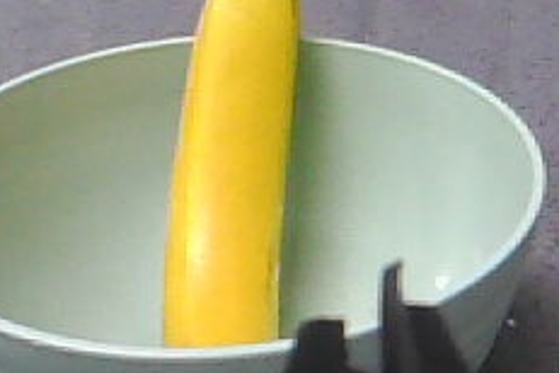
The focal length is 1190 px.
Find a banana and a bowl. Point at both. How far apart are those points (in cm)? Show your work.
Banana: at (238, 107), depth ~ 41.3 cm
Bowl: at (27, 204), depth ~ 42.2 cm
Difference in the image plane ~ 8.3 cm
Depth difference = 42.2 - 41.3 = 0.9 cm
Total distance = sqrt(difference in the image plane**2 + depth difference**2) = sqrt(8.3**2 + 0.9**2) = 8.3 cm
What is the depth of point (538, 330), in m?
0.45
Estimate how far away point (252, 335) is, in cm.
37.4
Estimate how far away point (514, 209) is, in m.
0.37
